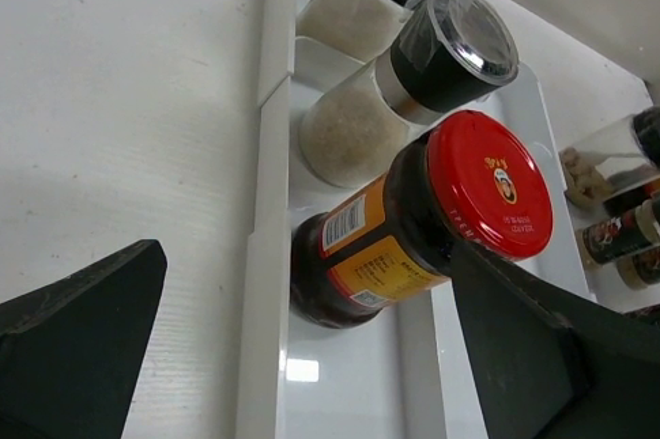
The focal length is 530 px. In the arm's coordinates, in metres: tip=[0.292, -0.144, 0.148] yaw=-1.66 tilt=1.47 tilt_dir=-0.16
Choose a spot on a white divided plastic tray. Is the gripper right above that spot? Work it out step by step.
White divided plastic tray: at (361, 417)
Spot straight below the gripper: (149, 361)
Gap right in the image ≈ 0.120 m
Gap up in the image ≈ -0.013 m
Image right, in the arm's axes = (cos(yaw), sin(yaw)) = (cos(-1.66), sin(-1.66)) = (-0.089, -0.996)
Image up, in the arm's axes = (-sin(yaw), cos(yaw)) = (0.996, -0.089)
Move = gap right * image right + gap up * image up = 0.120 * (-0.089, -0.996) + (-0.013) * (0.996, -0.089) = (-0.024, -0.118) m
Target = tip + move = (0.292, -0.144) + (-0.024, -0.118) = (0.268, -0.262) m
Distance to move = sqrt((-0.024)^2 + (-0.118)^2) = 0.120 m
Lined up (within 0.02 m)? 0.120 >= 0.02, so no
